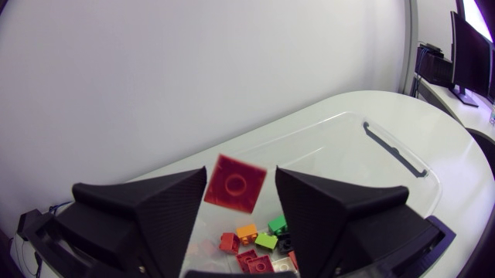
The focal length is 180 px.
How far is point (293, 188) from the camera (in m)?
0.077
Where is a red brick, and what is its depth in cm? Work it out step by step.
Position in the image: (230, 186)
Edge pixels: (211, 177), (258, 193)
Apparent span = √((258 - 211)² + (193 - 177)²) = 50 px
True span ≈ 3.0 cm
Distance from the camera = focal length · true span / apparent span = 180 · 3.0 / 50 = 10.8 cm
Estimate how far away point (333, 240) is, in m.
0.043
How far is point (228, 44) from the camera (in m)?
0.394
